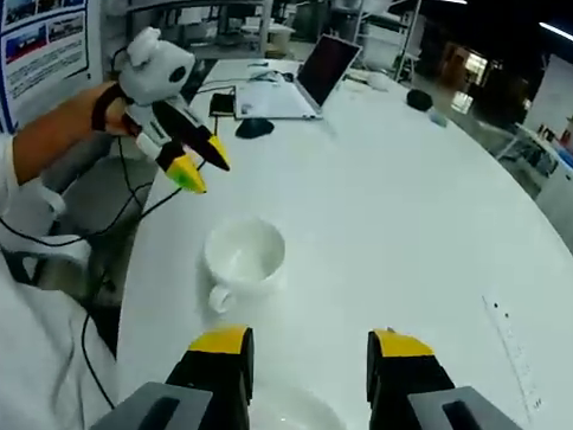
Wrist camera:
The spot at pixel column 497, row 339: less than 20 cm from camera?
No
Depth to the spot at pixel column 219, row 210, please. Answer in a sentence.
The estimated depth of the spot at pixel column 219, row 210 from the camera is 41.9 cm.
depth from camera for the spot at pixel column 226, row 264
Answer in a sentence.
The estimated depth of the spot at pixel column 226, row 264 from the camera is 33.6 cm.
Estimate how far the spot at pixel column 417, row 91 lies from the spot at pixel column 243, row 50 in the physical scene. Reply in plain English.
Straight-line distance, the spot at pixel column 243, row 50 to the spot at pixel column 417, row 91: 167.9 cm.
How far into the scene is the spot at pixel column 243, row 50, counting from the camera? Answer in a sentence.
The distance between the camera and the spot at pixel column 243, row 50 comes out to 193.2 cm.
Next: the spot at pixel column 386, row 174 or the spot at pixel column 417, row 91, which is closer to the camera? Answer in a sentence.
For the spot at pixel column 386, row 174 versus the spot at pixel column 417, row 91, closer to the camera is the spot at pixel column 386, row 174.
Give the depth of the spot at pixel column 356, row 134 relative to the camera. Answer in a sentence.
Looking through the camera, the spot at pixel column 356, row 134 is about 68.3 cm away.
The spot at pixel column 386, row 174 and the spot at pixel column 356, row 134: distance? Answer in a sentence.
The real-world distance between the spot at pixel column 386, row 174 and the spot at pixel column 356, row 134 is approximately 19.7 cm.
